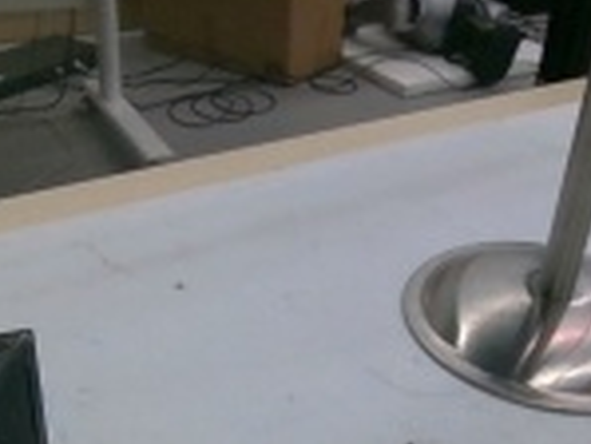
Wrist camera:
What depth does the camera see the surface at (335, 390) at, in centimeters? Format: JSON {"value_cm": 38.1}
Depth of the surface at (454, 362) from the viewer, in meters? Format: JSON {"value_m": 0.395}
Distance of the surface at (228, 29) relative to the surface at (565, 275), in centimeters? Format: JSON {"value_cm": 223.8}
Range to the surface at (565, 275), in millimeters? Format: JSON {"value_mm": 424}
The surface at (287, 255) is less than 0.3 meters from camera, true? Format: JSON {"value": false}
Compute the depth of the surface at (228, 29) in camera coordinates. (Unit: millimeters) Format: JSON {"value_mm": 2565}
